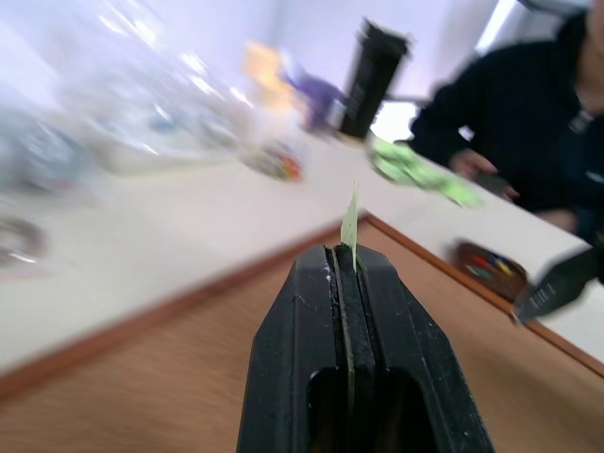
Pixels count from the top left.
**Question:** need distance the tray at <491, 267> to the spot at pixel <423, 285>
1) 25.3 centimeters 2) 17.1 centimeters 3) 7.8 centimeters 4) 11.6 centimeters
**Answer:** 4

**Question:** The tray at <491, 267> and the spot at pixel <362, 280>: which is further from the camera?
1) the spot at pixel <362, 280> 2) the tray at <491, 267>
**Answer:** 2

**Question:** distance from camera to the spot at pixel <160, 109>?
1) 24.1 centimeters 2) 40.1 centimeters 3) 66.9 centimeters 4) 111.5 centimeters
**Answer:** 2

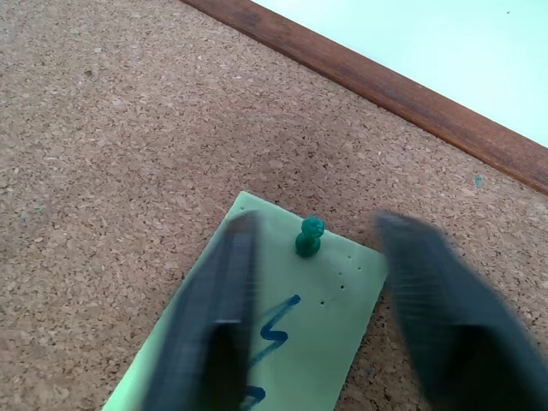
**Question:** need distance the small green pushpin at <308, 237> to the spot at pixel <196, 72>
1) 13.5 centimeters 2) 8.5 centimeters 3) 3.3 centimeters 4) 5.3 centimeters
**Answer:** 2

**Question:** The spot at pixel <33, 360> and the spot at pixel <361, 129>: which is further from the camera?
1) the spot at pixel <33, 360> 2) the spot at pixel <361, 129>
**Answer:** 2

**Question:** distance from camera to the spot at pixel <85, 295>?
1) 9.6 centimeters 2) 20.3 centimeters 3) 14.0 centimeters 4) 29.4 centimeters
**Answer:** 1

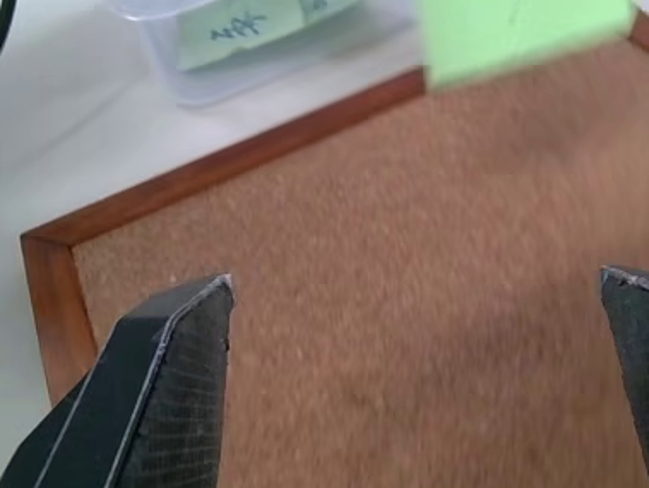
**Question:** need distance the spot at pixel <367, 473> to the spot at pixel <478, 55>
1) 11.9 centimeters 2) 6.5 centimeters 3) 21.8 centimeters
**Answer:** 1

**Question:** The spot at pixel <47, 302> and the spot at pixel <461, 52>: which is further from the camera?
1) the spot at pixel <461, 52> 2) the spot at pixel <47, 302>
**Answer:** 2

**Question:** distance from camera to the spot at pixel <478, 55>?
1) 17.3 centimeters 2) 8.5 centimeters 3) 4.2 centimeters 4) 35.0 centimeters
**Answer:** 1

